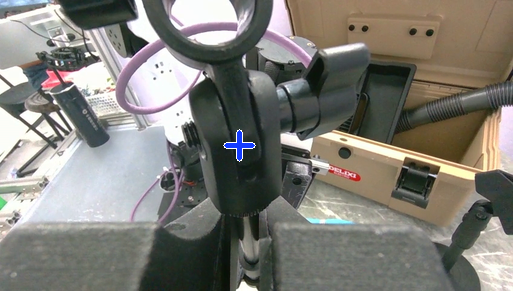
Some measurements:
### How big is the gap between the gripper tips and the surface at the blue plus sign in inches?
3.1 inches.

